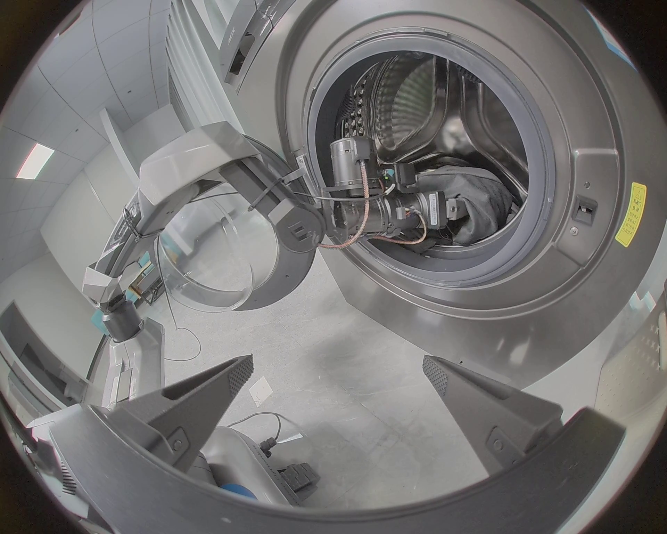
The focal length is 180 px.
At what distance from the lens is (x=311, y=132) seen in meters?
0.23

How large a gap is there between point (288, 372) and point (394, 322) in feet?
1.34

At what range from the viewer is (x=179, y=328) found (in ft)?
3.32

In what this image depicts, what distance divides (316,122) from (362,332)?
585 millimetres

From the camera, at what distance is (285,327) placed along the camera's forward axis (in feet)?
2.42

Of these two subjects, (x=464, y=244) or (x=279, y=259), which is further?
(x=279, y=259)

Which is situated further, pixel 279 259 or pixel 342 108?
pixel 279 259

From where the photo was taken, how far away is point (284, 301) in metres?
0.87

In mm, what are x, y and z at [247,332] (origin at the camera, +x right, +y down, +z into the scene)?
(-421, 324, 795)

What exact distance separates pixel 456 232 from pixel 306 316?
637mm

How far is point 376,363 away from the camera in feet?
1.62

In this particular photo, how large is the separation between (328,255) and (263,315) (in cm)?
55.7

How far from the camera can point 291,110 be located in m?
0.22

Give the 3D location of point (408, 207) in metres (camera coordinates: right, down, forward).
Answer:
(0.098, -0.078, 0.221)

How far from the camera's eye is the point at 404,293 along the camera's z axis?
1.133 feet

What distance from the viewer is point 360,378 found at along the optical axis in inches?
18.68

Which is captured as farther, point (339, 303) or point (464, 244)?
point (339, 303)

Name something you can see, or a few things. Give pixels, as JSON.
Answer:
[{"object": "garment", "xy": [484, 199]}]
